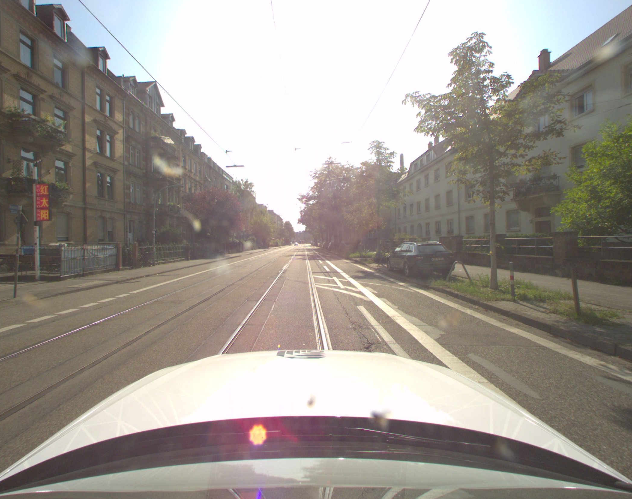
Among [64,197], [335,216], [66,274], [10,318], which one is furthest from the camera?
[335,216]

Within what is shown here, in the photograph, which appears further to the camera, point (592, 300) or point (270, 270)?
point (270, 270)

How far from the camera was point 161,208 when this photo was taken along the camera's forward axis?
98.9 ft

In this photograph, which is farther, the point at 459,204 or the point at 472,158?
the point at 459,204

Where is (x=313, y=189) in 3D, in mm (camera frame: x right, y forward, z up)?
(-646, 46148, 9538)

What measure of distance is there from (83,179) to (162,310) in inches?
835

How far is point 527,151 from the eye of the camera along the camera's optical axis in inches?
336

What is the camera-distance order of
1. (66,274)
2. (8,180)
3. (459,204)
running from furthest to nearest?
(459,204) > (8,180) > (66,274)

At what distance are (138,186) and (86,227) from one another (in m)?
8.96

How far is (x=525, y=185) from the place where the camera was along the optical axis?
19626 millimetres

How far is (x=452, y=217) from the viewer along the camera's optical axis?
30949 millimetres

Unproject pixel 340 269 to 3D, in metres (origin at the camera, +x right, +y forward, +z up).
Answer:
(1.31, 16.60, -1.10)

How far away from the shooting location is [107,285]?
11.4 meters

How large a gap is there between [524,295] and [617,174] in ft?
24.0

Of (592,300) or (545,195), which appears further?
(545,195)

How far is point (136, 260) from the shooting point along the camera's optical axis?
17.8m

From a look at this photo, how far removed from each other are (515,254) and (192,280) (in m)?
16.1

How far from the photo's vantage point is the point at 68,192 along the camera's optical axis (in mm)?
19406

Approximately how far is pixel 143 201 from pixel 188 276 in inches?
790

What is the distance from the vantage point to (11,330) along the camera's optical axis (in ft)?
16.7

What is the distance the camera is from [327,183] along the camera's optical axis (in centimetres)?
4155

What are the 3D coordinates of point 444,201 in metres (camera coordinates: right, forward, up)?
(13.77, 32.47, 5.20)

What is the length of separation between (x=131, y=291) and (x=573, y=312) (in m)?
11.4
